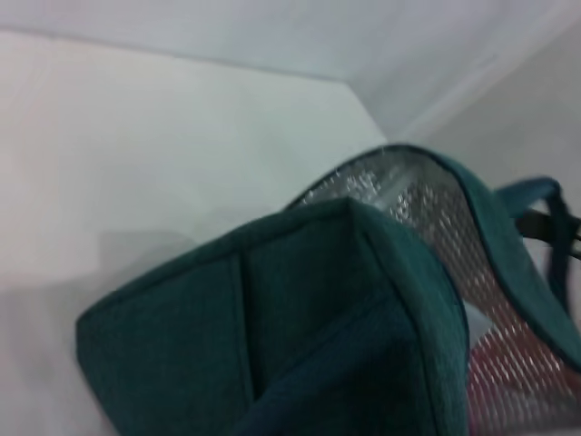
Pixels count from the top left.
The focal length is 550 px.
Which of the two, the surface at (84,395) or the surface at (25,105), is further from the camera? Reply in plain English.
It's the surface at (25,105).
Need depth of the surface at (86,180) from the camera. (Unit: inches) Reply in plain English.
Roughly 13.7 in.
Depth estimate for the surface at (29,101), please. (Unit: inches) Reply in plain English.
The camera is 13.8 in from the surface at (29,101).
How far does the surface at (76,245) lie from the point of view of this shot (inches)? Reply in plain English.
The surface at (76,245) sits about 12.4 in away.
